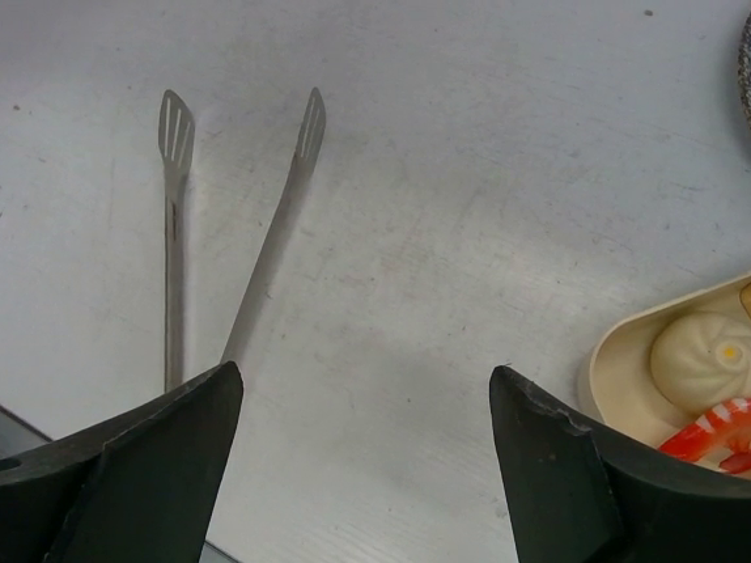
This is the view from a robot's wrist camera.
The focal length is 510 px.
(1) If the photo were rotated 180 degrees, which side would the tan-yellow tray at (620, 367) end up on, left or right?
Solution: Left
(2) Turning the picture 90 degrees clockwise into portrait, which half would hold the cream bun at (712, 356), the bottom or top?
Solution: Bottom
